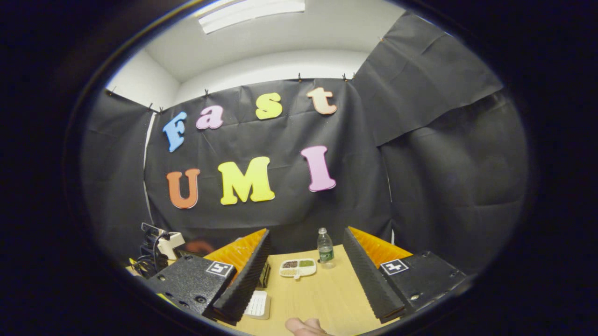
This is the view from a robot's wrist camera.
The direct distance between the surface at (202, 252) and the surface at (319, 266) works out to 78 cm.
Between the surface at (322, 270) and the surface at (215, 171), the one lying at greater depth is the surface at (215, 171).
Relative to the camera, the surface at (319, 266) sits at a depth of 54 cm.
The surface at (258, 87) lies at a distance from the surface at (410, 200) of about 146 cm.
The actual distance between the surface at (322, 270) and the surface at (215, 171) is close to 89 cm.
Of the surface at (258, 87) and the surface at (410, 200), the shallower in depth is the surface at (410, 200).
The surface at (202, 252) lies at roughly 71 cm from the camera.
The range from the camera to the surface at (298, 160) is 96 cm.
